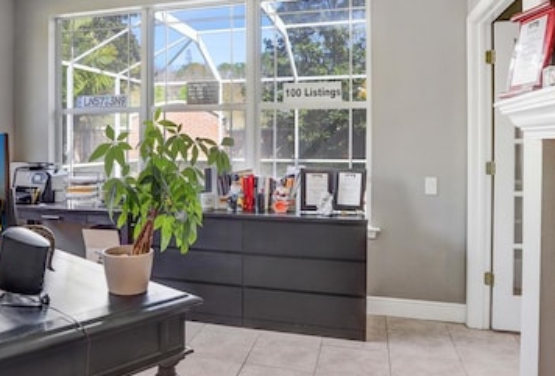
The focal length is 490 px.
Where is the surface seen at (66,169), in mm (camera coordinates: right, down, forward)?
(-1906, -162, 4156)

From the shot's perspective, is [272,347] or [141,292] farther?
[272,347]

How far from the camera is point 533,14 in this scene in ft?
6.59

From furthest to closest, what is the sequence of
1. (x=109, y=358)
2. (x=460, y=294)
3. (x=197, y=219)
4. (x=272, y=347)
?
(x=460, y=294) > (x=272, y=347) > (x=197, y=219) > (x=109, y=358)

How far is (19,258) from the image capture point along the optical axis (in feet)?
4.72

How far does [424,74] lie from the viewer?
12.0ft

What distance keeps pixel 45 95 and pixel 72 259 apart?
283 centimetres

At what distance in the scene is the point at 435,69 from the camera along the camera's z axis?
364 cm

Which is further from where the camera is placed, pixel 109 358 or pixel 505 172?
pixel 505 172

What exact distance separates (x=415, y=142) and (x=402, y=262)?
872 mm

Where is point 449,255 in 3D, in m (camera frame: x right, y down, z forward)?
(1.17, 0.45, 3.77)

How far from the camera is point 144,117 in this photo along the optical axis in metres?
4.12

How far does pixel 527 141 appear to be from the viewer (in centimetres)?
222

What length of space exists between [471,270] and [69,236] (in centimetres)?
293

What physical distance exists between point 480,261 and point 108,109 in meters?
3.11

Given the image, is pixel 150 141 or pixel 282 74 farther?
pixel 282 74

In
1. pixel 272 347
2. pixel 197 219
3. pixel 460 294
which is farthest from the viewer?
pixel 460 294

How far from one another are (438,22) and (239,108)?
157 centimetres

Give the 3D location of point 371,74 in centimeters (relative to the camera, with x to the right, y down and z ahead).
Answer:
(67, -85, 372)

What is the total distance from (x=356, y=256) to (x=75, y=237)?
2.09m

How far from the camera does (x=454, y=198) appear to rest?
3.72 meters

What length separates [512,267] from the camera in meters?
3.64

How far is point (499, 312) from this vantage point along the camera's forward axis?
3690 millimetres
